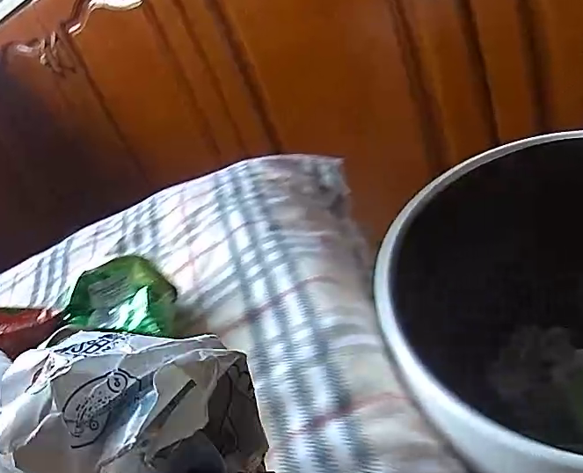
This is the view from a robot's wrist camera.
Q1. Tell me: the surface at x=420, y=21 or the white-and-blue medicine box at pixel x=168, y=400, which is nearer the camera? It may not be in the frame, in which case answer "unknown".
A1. unknown

Q2. What's the depth to the surface at x=218, y=178 in mm? Number only.
A2. 399

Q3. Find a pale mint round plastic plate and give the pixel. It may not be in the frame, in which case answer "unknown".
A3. unknown

Q4. Locate a crumpled wrapper and estimate the distance from the camera (mm). It may not be in the frame, in which case answer "unknown".
A4. x=117, y=411, 106 millimetres

